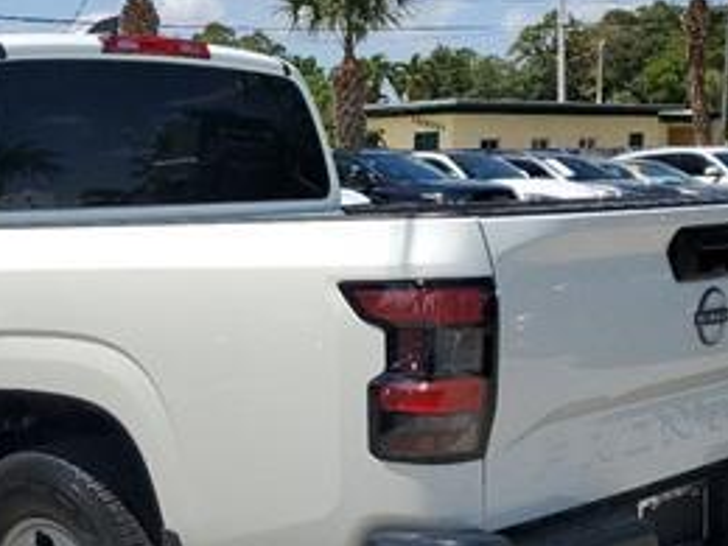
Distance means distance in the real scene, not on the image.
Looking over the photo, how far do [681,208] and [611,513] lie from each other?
77 cm

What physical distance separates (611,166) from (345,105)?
9.29 meters

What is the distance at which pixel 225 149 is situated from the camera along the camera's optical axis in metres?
5.01

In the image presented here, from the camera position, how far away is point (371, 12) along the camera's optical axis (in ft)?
116

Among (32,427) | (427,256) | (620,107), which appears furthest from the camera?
(620,107)

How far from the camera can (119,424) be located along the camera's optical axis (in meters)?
3.66

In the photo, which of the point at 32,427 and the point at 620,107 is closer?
the point at 32,427

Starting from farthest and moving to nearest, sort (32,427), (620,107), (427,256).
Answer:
(620,107) > (32,427) > (427,256)

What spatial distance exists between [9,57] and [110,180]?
1.59 ft

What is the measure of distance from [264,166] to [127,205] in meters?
0.68

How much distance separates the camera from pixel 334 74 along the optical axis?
36.1m

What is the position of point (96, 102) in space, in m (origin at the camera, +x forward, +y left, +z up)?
(4.66, 0.84, 0.54)

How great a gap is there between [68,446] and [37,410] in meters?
0.16

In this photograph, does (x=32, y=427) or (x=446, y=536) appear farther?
(x=32, y=427)

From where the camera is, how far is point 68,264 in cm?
375

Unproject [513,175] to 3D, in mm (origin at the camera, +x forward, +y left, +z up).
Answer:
(27479, -2679, 1746)

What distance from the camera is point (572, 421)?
11.3 feet

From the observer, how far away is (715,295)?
3894 millimetres

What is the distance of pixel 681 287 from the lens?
3.76 m

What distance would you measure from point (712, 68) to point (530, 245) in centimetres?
8127

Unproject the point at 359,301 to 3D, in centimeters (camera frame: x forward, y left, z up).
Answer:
(315, 1, -6)

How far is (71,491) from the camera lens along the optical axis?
3.70 metres
